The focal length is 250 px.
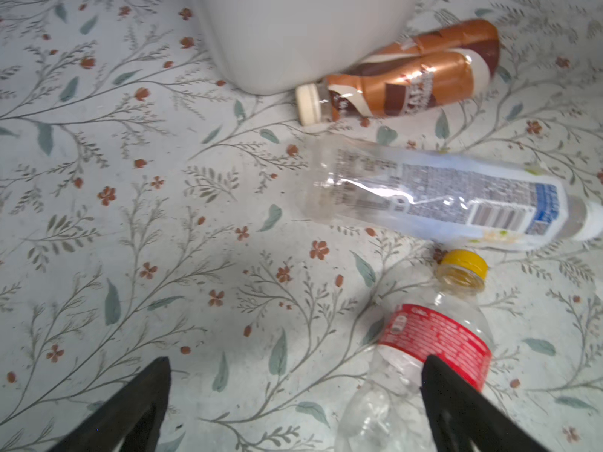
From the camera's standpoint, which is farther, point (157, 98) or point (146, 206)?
point (157, 98)

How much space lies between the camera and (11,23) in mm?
276

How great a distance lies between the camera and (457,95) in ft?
0.729

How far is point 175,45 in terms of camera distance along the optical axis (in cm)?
27.4

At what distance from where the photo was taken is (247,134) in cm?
24.8

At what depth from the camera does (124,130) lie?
24.5cm

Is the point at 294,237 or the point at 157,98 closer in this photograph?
the point at 294,237

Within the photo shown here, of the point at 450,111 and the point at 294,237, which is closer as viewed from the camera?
the point at 294,237

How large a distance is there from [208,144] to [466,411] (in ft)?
0.822

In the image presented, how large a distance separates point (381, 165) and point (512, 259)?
151 mm

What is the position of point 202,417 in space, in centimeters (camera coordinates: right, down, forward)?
(-7.3, 13.2, 18.5)

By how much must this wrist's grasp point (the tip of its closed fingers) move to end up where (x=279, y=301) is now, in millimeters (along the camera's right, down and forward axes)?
(-15, 7, 114)

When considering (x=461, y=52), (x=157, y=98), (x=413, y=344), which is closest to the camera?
(x=413, y=344)

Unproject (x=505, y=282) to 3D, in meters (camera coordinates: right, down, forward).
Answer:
(0.170, 0.045, 0.217)

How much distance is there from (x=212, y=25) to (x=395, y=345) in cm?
24.2

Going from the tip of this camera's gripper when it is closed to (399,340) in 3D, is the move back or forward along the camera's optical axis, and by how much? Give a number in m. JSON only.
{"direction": "forward", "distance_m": 0.067}

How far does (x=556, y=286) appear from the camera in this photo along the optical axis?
217 millimetres

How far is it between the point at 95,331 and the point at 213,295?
9.5 centimetres

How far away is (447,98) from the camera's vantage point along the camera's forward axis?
224mm

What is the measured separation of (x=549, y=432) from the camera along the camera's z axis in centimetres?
19.0

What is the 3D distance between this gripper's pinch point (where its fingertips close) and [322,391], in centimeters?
12.0

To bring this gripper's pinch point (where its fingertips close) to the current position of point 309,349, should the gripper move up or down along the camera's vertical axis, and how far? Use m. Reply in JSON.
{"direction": "down", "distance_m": 0.040}

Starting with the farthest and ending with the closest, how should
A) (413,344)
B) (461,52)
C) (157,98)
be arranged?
(157,98) > (461,52) > (413,344)

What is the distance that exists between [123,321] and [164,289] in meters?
0.038

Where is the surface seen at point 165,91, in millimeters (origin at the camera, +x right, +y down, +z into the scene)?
(-140, -130, 258)

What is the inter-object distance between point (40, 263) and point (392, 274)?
0.980ft

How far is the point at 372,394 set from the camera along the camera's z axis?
192 millimetres
